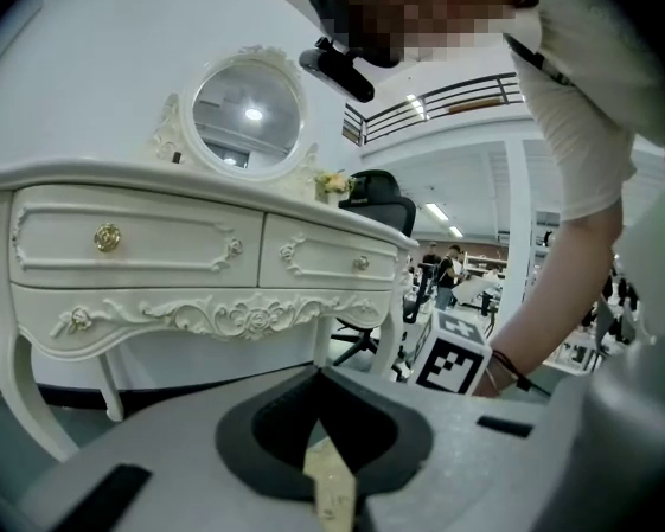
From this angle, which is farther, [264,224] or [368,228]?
[368,228]

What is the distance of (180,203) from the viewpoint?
17.5cm

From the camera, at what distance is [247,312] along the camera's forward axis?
0.25 meters

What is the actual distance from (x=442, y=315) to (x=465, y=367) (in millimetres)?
64

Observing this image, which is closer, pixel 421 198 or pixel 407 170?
pixel 407 170

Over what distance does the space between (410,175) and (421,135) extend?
116.4 cm

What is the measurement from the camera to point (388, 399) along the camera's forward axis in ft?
0.21

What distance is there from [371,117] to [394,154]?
1319mm

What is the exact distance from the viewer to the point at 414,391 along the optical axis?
70mm

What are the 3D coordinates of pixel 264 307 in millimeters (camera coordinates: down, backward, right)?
(66, -269, -108)

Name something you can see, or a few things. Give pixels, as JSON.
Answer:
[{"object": "round mirror", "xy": [245, 111]}, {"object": "seat", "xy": [333, 498]}]

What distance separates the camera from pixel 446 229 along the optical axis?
17.035 ft

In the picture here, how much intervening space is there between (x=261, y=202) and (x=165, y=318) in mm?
207

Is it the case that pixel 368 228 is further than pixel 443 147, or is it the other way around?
pixel 443 147

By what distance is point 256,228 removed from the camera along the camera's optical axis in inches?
10.02

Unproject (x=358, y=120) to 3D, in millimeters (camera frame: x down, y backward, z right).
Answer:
(-3101, -3242, 584)

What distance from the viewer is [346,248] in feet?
1.18

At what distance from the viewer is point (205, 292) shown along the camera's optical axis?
0.694ft
